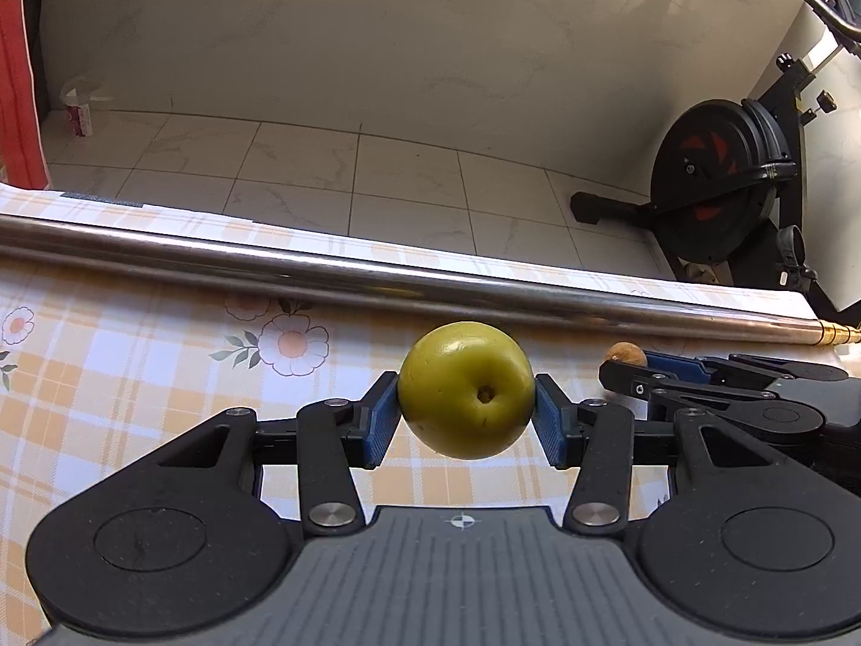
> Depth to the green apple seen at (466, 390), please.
5.0 inches
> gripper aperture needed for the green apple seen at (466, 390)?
1.7 inches
